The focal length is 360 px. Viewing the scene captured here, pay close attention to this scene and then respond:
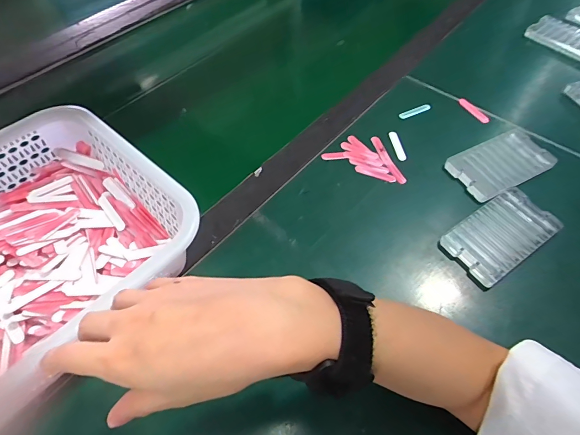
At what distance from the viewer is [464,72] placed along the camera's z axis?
93.7 centimetres

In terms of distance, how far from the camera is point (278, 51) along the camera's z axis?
1930 millimetres

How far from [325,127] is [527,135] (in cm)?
24.5

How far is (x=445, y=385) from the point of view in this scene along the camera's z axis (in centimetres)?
23.5

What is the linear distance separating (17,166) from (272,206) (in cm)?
28.6

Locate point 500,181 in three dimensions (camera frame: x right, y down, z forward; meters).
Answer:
(0.236, -0.040, 0.403)

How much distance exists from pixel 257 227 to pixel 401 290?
0.543 ft

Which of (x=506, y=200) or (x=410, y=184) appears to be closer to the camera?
(x=506, y=200)

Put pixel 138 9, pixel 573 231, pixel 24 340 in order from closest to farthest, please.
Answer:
pixel 24 340
pixel 573 231
pixel 138 9

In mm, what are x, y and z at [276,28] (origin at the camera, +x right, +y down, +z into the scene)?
(-68, -949, 1803)

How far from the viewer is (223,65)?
2221mm

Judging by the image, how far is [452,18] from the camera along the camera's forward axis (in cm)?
61.4

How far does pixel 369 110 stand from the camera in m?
0.502

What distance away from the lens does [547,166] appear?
393 millimetres

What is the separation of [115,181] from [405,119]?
372 millimetres

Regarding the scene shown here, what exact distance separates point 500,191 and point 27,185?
52.8cm

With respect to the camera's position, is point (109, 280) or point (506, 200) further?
point (506, 200)

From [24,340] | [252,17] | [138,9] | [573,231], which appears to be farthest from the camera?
[252,17]

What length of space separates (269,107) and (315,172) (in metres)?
1.994

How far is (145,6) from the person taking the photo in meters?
0.673

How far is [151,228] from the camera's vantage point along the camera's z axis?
0.381 metres

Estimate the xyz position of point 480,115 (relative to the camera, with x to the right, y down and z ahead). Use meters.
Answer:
(0.245, -0.132, 0.461)

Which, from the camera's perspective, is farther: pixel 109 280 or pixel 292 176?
pixel 292 176
